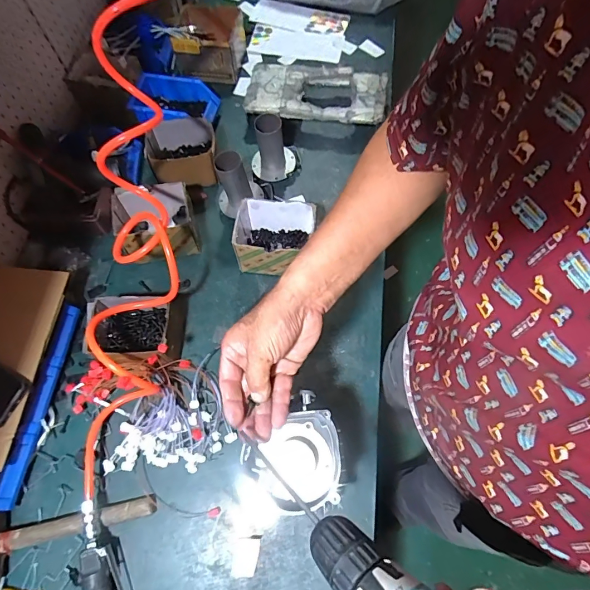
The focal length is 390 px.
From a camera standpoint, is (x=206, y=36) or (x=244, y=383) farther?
(x=206, y=36)

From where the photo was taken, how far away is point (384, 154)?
0.403 metres

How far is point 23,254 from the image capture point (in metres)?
0.774

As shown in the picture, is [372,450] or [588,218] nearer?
[588,218]

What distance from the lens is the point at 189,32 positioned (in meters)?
0.935

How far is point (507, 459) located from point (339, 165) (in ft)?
2.439

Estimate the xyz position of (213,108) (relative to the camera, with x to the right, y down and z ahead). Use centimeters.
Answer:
(-19.9, -44.8, 96.0)

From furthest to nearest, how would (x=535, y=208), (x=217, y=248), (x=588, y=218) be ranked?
(x=217, y=248)
(x=535, y=208)
(x=588, y=218)

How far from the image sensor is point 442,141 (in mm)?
369

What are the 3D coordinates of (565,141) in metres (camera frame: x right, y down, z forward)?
(0.131, -0.075, 0.199)

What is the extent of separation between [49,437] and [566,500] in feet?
2.363

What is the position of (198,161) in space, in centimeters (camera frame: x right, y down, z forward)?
(-19.7, -27.1, 80.3)

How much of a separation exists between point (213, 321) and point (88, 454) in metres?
0.308

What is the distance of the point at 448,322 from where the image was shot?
12.51 inches

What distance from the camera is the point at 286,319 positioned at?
0.380 m

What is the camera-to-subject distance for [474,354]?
31.4 cm

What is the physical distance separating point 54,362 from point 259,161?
1.866 feet

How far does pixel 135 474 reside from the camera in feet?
2.044

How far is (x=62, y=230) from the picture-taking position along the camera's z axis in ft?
2.699

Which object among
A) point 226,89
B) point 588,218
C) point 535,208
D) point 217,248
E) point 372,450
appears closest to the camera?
point 588,218

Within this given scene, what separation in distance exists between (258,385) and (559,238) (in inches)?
11.08

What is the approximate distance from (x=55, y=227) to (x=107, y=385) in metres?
0.374

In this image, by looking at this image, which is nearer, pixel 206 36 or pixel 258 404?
pixel 258 404
